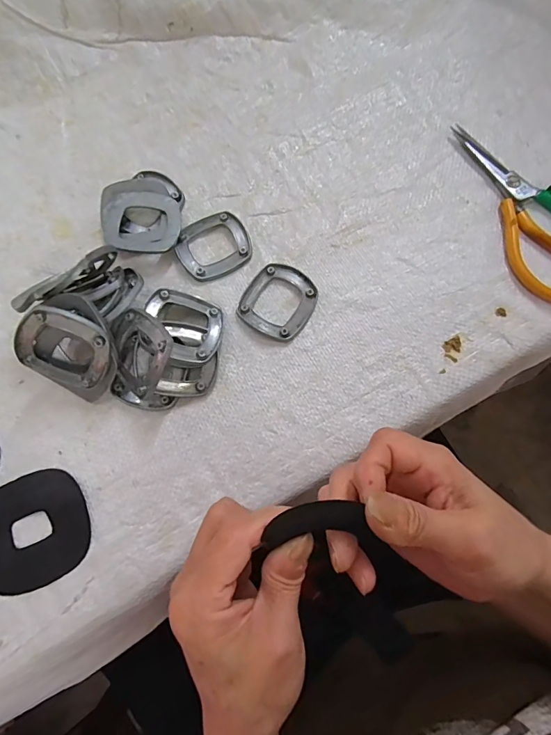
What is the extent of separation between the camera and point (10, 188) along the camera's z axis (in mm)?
380

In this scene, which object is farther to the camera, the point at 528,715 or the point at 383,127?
the point at 383,127

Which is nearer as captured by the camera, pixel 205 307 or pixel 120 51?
pixel 205 307

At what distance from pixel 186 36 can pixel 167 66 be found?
3.9 centimetres

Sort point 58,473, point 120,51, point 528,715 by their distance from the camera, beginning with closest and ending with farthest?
point 528,715, point 58,473, point 120,51

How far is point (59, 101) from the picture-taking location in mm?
408

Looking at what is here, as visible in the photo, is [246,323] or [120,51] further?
[120,51]

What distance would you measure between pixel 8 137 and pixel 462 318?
0.449 m

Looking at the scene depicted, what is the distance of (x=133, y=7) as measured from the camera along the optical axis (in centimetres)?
41.0

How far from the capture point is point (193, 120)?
1.310 feet

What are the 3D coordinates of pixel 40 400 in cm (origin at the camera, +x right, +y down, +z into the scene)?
(-18.4, 2.6, 32.6)

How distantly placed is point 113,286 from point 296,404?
166 mm

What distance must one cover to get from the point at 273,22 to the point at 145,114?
0.163 m

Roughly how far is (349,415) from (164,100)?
1.152ft

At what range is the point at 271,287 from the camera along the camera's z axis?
13.68 inches

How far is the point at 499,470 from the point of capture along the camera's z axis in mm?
991

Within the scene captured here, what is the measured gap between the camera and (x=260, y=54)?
0.422 metres

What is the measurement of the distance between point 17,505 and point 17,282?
183mm

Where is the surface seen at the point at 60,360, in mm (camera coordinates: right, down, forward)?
(-160, -5, 310)

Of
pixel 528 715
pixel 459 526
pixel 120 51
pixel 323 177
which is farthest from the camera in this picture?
pixel 120 51

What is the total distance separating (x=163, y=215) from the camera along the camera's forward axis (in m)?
0.360

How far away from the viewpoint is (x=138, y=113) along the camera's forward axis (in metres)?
0.403

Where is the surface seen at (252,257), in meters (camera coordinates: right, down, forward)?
(-0.020, -0.094, 0.356)
